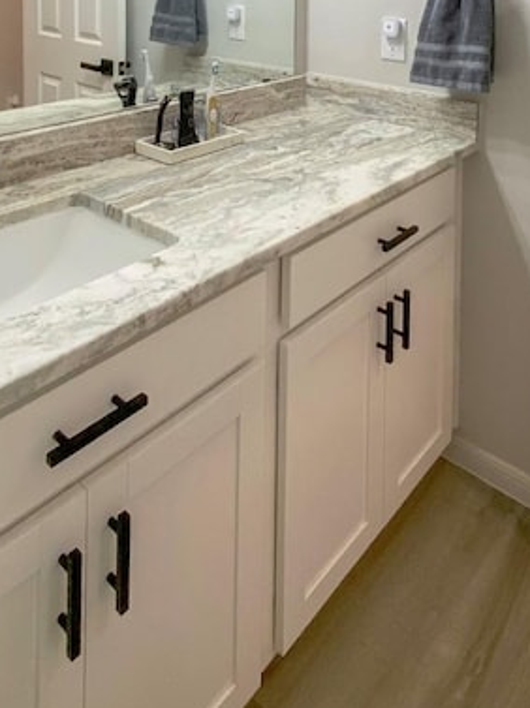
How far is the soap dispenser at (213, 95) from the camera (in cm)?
203.5
